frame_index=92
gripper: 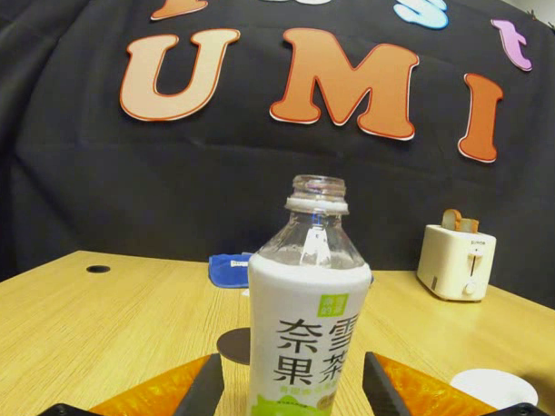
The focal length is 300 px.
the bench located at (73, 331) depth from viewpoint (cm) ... 29.8
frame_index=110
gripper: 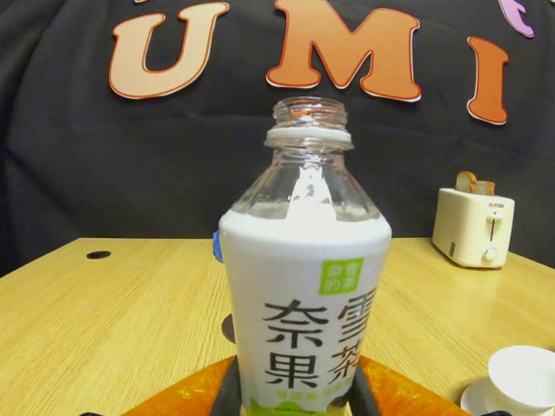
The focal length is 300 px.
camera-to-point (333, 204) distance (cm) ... 8.7
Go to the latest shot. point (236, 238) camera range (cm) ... 8.6
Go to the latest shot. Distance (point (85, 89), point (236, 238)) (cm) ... 80.4
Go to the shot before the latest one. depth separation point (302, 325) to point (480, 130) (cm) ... 57.5
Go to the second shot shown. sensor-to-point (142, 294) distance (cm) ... 39.5
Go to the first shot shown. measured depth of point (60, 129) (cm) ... 63.3
